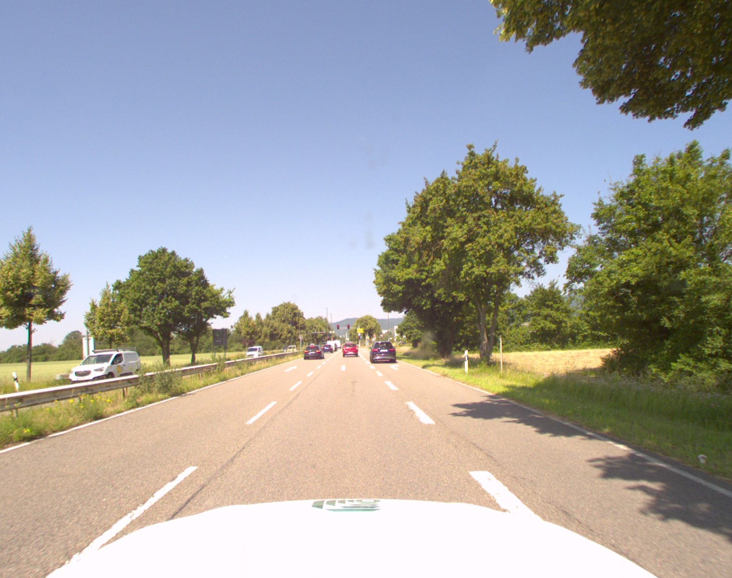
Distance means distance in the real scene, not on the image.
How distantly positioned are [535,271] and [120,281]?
43.4 m

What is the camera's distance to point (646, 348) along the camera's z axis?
66.0 ft

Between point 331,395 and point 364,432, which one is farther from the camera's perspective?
point 331,395

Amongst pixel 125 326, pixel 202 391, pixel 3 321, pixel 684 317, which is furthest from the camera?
pixel 125 326

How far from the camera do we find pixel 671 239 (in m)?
18.9

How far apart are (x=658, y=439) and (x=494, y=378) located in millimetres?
11277

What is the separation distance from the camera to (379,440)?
20.7ft

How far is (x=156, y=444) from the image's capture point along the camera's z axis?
242 inches

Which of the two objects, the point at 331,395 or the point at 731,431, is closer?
the point at 731,431

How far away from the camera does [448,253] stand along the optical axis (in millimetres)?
20388

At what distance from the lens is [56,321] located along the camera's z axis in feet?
88.9

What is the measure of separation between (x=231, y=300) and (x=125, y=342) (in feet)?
59.6

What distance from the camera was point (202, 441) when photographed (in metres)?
6.38

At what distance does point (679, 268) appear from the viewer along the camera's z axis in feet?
62.5

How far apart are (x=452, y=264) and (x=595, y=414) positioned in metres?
12.0

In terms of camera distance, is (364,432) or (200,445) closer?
(200,445)

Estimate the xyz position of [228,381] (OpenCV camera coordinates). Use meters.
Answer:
(-5.88, 3.88, 17.19)

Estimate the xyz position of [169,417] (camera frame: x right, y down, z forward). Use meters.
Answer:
(-4.32, 2.75, 8.67)

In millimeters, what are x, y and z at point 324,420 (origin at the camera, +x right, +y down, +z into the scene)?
(-849, 2591, 8081)

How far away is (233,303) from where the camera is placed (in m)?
53.7

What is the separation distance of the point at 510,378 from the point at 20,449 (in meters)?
15.1

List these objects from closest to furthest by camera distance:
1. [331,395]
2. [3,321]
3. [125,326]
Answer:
[331,395]
[3,321]
[125,326]

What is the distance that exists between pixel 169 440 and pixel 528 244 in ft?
53.9
